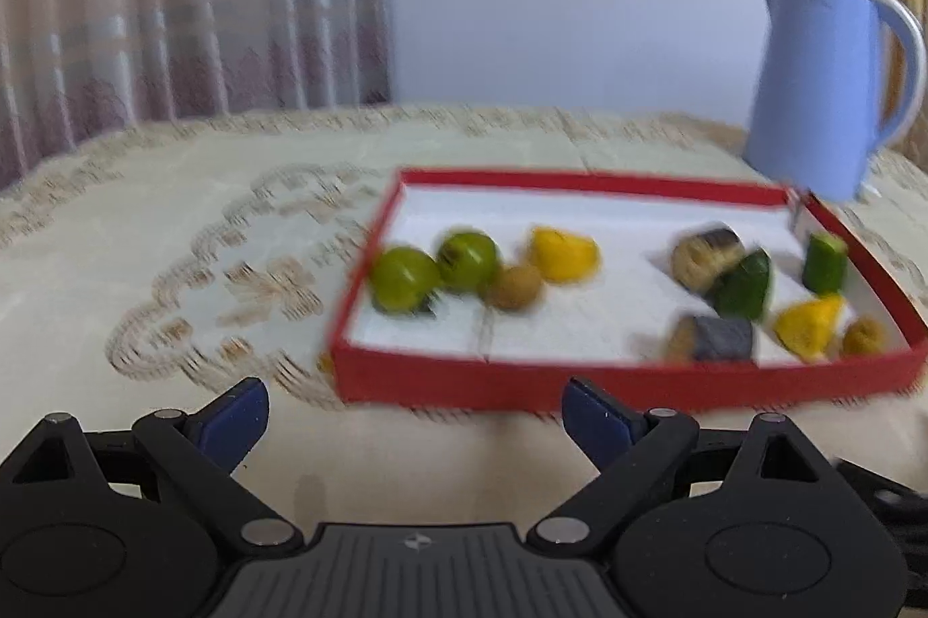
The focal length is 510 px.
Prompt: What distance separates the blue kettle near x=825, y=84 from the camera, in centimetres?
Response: 35.3

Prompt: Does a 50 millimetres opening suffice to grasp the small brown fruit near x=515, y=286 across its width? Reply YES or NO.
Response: YES

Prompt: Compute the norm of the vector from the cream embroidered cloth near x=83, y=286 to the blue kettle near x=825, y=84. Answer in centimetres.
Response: 66.6

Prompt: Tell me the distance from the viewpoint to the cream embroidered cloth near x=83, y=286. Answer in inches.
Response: 11.5

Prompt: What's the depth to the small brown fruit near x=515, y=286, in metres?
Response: 0.244

